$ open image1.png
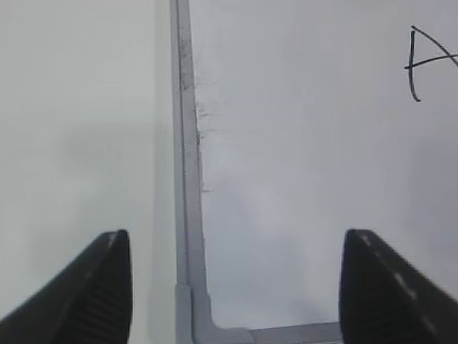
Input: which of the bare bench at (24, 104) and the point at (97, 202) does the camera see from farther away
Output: The bare bench at (24, 104).
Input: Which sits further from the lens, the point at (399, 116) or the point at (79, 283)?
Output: The point at (399, 116).
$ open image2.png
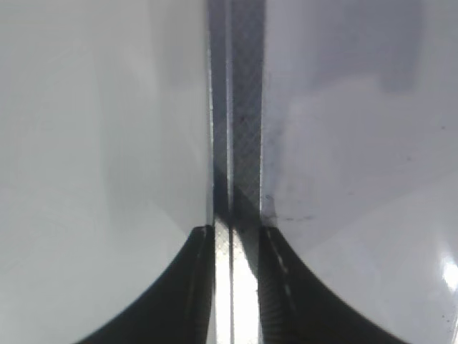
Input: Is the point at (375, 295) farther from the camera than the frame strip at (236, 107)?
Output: Yes.
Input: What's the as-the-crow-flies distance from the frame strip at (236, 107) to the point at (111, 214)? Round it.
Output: Approx. 6 cm.
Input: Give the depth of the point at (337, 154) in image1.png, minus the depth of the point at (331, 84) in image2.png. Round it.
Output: 27 cm.
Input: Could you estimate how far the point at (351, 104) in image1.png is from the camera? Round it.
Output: Approx. 40 cm.
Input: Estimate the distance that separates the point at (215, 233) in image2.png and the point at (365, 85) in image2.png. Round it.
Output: Approx. 7 cm.
